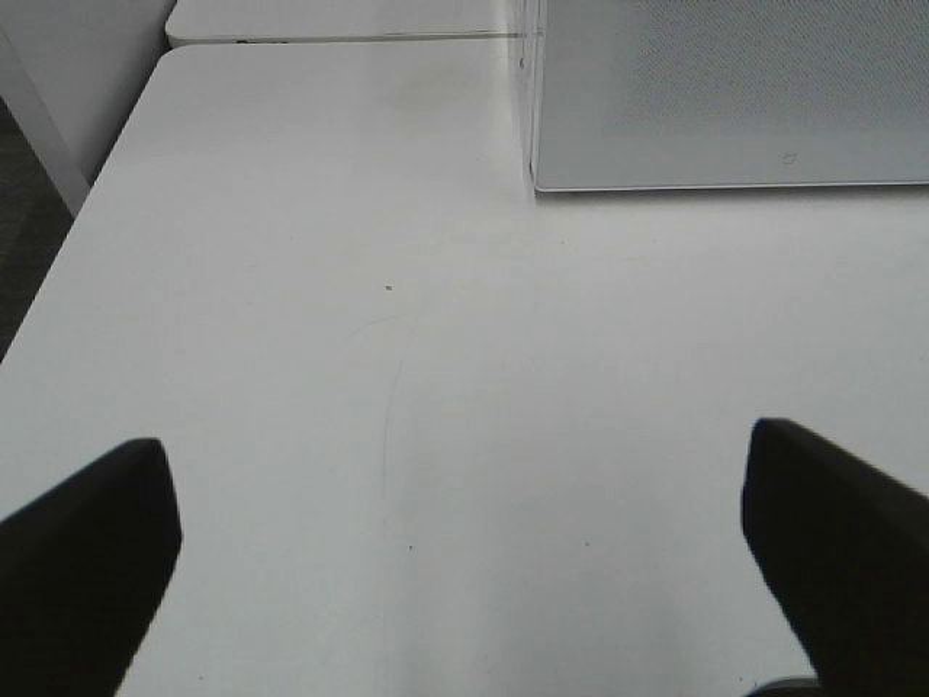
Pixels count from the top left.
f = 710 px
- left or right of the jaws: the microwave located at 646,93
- For alignment with the microwave located at 646,93, the direction of travel is right.
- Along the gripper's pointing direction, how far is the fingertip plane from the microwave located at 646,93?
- Ignoring sideways offset, the microwave located at 646,93 is ahead of the fingertips along the gripper's pointing direction by 38.5 cm.
